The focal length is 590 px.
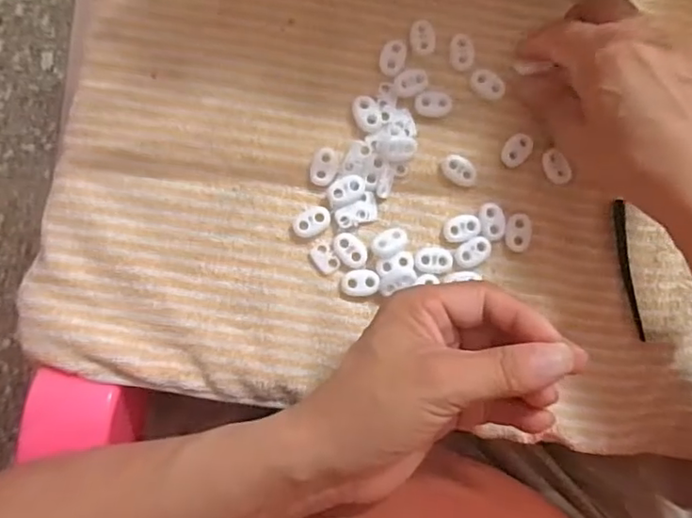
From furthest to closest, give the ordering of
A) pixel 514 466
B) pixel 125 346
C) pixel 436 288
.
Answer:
pixel 514 466
pixel 125 346
pixel 436 288

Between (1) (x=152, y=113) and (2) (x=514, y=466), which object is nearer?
(1) (x=152, y=113)

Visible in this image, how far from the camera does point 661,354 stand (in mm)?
352

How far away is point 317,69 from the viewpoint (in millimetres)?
353

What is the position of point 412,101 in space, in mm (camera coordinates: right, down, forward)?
(40, -95, 350)

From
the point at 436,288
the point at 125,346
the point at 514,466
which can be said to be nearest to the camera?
the point at 436,288

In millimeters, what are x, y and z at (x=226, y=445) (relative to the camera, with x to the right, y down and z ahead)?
(-55, 85, 271)

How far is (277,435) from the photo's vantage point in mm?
264

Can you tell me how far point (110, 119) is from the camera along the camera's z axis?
0.34 metres

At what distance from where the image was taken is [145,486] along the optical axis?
27.0 cm

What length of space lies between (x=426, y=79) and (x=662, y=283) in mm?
191

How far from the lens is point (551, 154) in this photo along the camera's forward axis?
1.164 feet

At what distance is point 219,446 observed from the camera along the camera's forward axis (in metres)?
0.27

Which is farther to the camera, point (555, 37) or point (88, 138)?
point (88, 138)

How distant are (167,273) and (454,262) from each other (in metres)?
0.17

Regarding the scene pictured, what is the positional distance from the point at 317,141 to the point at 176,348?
5.68 inches

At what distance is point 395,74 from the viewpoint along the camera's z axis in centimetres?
35.1

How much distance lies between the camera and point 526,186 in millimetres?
354

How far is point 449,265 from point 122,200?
0.19 meters

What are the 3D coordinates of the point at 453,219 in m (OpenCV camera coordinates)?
(0.064, -0.023, 0.346)

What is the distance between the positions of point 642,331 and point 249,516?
0.816 feet
